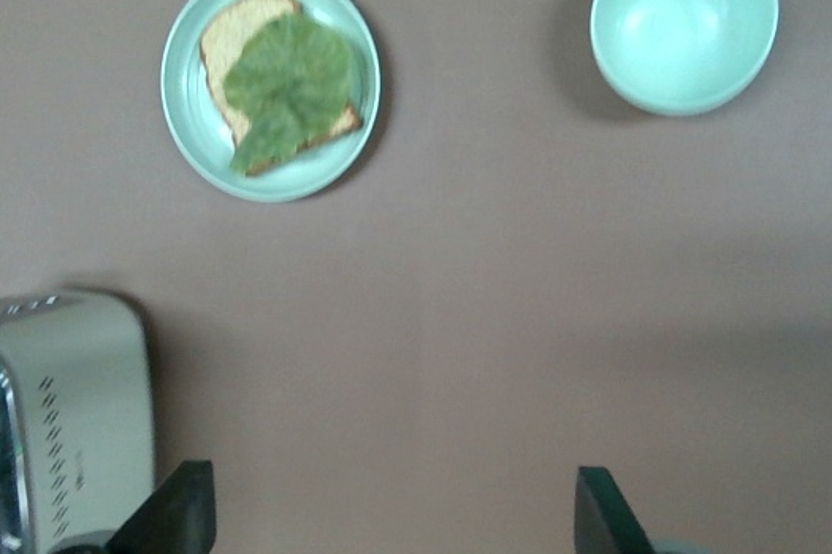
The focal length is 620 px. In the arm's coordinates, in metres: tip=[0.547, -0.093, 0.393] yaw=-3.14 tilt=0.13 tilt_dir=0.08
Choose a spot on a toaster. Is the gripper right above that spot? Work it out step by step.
Toaster: at (73, 404)
Where the gripper would land: (478, 293)
Error right in the picture ≈ -0.319 m
Error up in the picture ≈ -0.074 m
Picture right, in the arm's axes = (cos(yaw), sin(yaw)) = (cos(-3.14), sin(-3.14)) = (-1.000, -0.002)
Picture up, in the arm's axes = (-sin(yaw), cos(yaw)) = (0.002, -1.000)
Move = error right * picture right + error up * picture up = -0.319 * (-1.000, -0.002) + (-0.074) * (0.002, -1.000) = (0.319, 0.075) m
New position = tip + move = (0.547, -0.093) + (0.319, 0.075) = (0.866, -0.018) m
Length of the move = sqrt(0.319^2 + 0.075^2) = 0.328 m
Lined up (within 0.02 m)? 0.328 >= 0.02, so no
